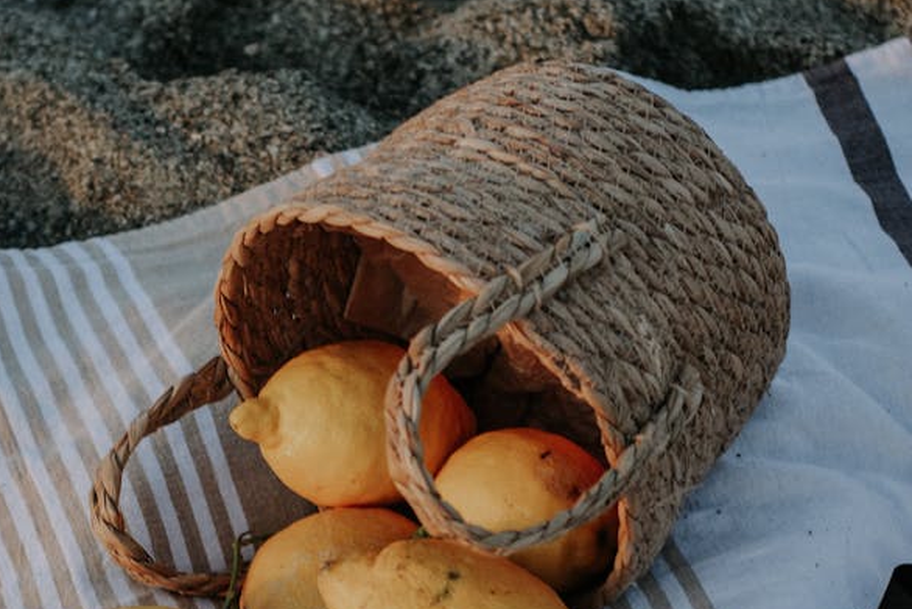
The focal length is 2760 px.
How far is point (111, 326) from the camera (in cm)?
142.6
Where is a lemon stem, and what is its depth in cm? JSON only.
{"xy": [234, 589], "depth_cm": 122.6}
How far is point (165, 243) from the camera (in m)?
1.50
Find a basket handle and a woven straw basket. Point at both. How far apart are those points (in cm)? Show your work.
Basket handle: pixel (463, 340), depth ~ 112.1 cm
Woven straw basket: pixel (517, 299), depth ~ 113.5 cm
Gap across the image ~ 2.9 cm
Depth gap = 113.5 - 112.1 = 1.4 cm
Straight-line distance = sqrt(gap across the image**2 + depth gap**2) = sqrt(2.9**2 + 1.4**2) = 3.2 cm
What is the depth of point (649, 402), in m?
1.18
